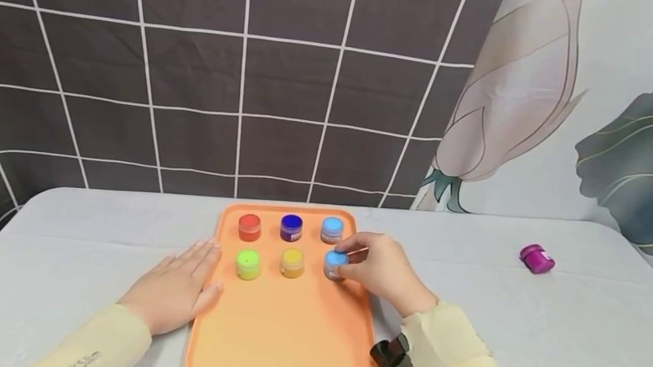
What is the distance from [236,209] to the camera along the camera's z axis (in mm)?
638

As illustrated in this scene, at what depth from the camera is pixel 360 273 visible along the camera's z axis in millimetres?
493

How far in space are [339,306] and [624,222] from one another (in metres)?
0.560

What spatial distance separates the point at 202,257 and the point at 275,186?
18.3cm

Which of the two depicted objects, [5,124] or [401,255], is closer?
[401,255]

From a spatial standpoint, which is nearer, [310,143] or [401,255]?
[401,255]

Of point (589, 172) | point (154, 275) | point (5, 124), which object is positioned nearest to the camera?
point (154, 275)

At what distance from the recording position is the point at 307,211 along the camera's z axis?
0.660 m

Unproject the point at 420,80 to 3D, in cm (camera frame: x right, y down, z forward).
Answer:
(12.6, -15.5, 53.1)

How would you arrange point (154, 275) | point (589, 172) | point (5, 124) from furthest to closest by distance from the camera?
point (589, 172) → point (5, 124) → point (154, 275)

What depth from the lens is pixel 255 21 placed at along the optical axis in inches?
18.66

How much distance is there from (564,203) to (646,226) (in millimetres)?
144

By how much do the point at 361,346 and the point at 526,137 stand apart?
1.358 ft

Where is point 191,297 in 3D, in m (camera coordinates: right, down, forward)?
(-0.163, 0.152, 0.474)

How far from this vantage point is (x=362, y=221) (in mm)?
668

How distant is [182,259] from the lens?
1.712ft

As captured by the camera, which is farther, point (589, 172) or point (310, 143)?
point (589, 172)

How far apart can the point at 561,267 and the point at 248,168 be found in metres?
0.515

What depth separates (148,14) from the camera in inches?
17.74

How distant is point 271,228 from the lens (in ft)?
2.044

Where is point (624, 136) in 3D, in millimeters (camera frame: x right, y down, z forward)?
(461, -82, 641)

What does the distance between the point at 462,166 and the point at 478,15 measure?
26.4 cm

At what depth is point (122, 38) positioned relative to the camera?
1.529 feet
